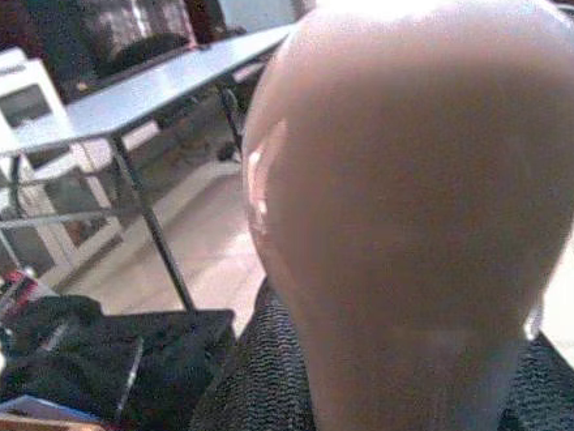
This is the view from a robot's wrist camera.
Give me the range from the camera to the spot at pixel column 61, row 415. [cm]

90.6 cm or so.

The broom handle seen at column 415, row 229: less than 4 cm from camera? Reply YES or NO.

NO

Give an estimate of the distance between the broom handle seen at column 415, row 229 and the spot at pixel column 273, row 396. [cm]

They're about 2.5 cm apart.

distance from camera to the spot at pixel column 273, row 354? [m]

0.065 m.

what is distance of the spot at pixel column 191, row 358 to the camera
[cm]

It's roughly 102.0 cm from the lens.

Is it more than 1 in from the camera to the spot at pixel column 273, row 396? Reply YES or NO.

YES

